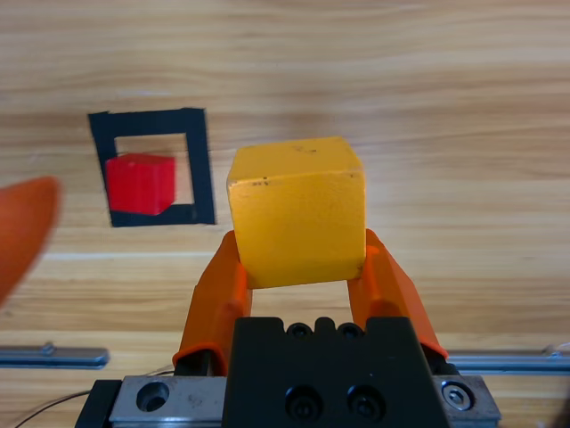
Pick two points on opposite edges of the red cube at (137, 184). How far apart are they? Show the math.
Physical size: about 5.5 cm
Opposite edges: (106, 184), (175, 184)
Apparent size = 175 - 106 = 69 px
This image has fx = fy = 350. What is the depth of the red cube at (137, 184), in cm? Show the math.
Distance = focal length * physical size / apparent size = 350 * 5.5 / 69 = 27.9 cm
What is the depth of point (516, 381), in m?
0.362
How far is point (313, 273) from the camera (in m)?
0.125
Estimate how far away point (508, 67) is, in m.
0.262
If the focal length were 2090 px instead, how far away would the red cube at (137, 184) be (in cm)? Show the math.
Distance = focal length * physical size / apparent size = 2090 * 5.5 / 69 = 166.6 cm
